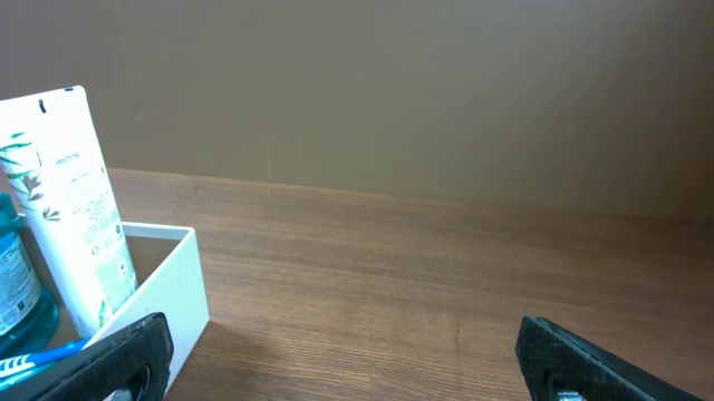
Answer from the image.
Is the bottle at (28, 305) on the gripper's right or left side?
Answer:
left
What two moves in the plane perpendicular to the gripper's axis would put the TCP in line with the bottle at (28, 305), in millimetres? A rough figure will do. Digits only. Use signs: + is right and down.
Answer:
(-259, 124)
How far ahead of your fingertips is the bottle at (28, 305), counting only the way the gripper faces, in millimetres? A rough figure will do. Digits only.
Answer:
150
